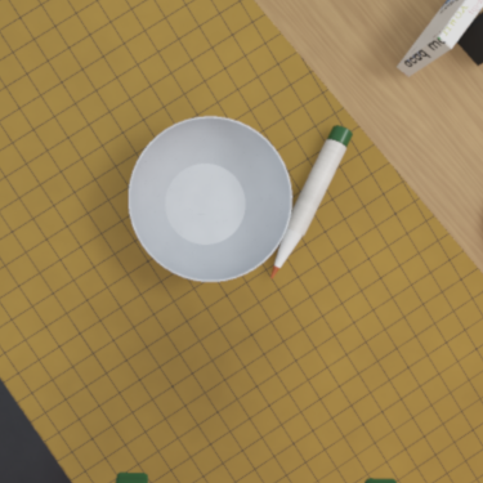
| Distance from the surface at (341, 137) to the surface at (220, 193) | 11 cm |
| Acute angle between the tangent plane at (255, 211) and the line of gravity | 45 deg |
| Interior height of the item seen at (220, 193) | 5 cm |
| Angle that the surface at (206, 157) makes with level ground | 41 deg |
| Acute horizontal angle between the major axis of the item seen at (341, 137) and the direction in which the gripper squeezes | 66 deg |
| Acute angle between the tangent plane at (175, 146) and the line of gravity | 34 deg |
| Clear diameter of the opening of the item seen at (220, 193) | 12 cm |
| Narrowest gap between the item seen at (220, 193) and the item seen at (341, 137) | 2 cm |
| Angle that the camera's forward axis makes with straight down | 9 deg |
